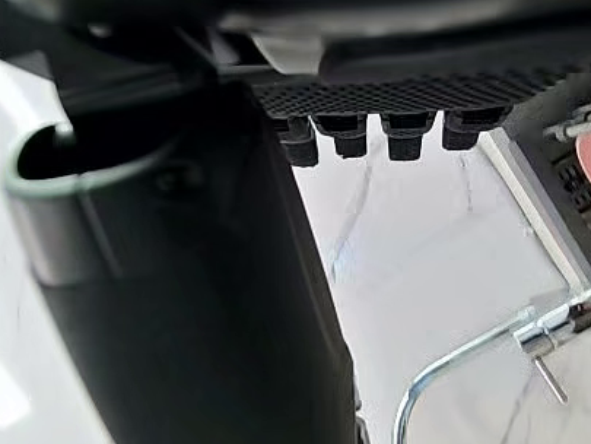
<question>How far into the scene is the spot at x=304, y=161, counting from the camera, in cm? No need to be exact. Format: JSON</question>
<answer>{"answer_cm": 15}</answer>
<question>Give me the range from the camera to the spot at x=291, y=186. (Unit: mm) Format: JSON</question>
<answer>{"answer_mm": 66}</answer>
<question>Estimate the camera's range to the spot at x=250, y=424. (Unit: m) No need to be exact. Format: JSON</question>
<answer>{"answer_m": 0.06}</answer>
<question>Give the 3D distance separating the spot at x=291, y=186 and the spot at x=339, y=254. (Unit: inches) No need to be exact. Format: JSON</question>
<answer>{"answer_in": 20}</answer>
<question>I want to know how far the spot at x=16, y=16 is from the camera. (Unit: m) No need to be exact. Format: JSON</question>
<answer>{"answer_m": 0.05}</answer>
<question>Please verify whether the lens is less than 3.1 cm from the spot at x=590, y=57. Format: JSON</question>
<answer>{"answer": false}</answer>
